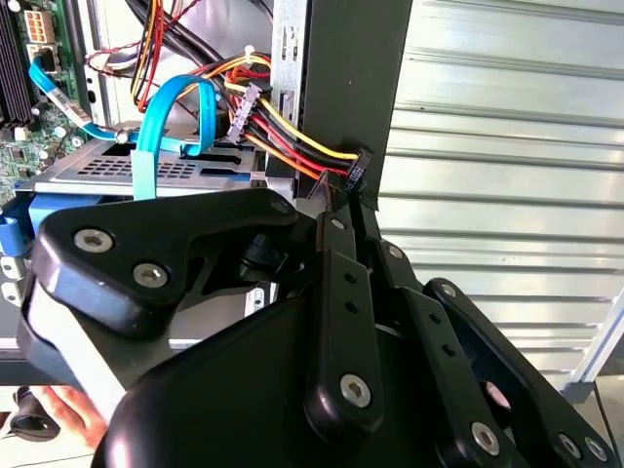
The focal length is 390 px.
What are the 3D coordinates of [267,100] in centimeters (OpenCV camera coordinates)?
(-1.7, -5.1, 14.9)

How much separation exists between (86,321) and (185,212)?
0.034 metres

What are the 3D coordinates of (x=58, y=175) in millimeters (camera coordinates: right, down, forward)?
(-127, -29, 193)

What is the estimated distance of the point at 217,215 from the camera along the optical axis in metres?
0.099

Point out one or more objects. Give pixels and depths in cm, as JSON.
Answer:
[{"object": "black connector", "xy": [358, 168], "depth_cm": 15.1}]

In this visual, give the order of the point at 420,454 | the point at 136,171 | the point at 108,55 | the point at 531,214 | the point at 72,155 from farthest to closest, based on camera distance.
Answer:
1. the point at 531,214
2. the point at 108,55
3. the point at 72,155
4. the point at 136,171
5. the point at 420,454

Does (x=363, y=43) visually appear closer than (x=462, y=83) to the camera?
Yes

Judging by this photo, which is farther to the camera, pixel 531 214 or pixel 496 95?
pixel 531 214

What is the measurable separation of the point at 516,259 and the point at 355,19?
0.359 metres

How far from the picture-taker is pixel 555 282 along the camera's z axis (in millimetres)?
431

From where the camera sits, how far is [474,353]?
10.4 cm

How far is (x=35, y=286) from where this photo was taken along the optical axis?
0.244 ft

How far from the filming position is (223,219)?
99 millimetres

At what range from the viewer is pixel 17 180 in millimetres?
307

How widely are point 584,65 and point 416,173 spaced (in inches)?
6.35

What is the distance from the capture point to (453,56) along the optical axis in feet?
1.013

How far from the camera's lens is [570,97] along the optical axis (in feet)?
1.092

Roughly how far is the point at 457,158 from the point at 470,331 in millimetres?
279
